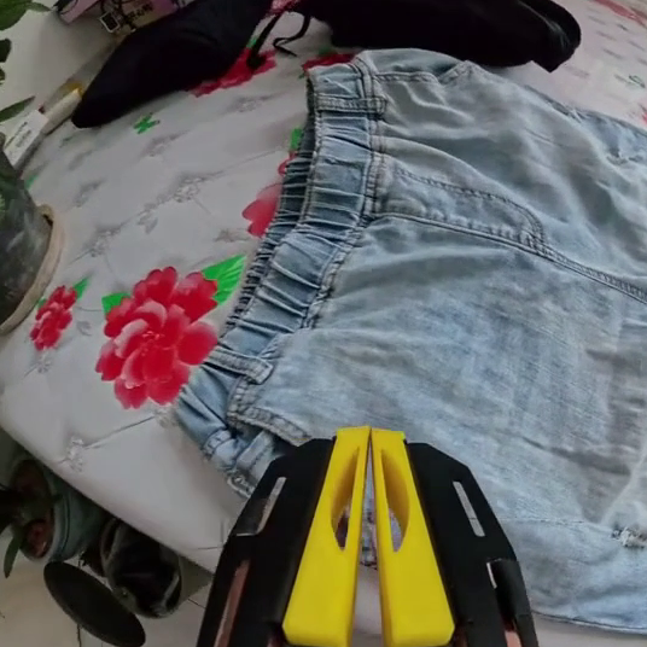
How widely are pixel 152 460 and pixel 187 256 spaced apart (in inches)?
6.75

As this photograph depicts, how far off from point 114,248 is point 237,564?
1.167 feet

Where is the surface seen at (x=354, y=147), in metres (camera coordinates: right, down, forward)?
(0.022, -0.154, 0.287)

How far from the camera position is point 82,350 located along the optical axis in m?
0.28

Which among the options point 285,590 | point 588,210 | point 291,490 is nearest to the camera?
point 285,590

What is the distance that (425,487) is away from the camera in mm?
83

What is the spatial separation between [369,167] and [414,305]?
133mm

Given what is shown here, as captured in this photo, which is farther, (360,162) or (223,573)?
(360,162)

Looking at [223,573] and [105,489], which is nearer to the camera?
[223,573]

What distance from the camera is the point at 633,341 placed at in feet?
0.63

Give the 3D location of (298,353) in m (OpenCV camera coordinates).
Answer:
(-0.016, 0.019, 0.223)

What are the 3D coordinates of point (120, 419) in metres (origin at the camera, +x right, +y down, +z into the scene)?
(-0.168, 0.065, 0.247)

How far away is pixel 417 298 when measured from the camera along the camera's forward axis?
23.5 cm

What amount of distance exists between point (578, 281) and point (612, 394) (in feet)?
0.30

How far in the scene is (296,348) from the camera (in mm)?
225

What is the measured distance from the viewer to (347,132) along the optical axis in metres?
0.29

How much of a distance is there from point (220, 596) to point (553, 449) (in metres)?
0.21

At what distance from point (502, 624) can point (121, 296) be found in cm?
35.1

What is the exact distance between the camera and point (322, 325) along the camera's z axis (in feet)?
0.78

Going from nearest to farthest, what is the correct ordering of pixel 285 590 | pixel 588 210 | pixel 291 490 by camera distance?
pixel 285 590 < pixel 291 490 < pixel 588 210

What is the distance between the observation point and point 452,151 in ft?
0.94

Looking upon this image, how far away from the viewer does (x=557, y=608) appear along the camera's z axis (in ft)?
0.41

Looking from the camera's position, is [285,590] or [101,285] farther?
[101,285]
